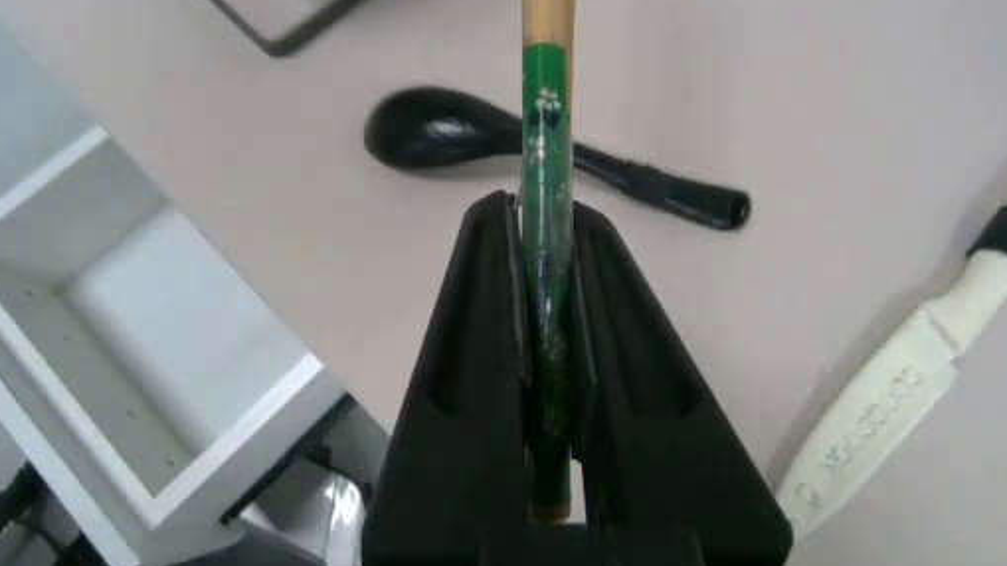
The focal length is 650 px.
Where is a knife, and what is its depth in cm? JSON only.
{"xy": [901, 382], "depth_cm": 28.8}
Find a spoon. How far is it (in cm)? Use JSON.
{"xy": [436, 127], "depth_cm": 30.2}
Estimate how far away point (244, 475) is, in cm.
60.6
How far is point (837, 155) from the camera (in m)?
0.349
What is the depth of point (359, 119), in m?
0.324
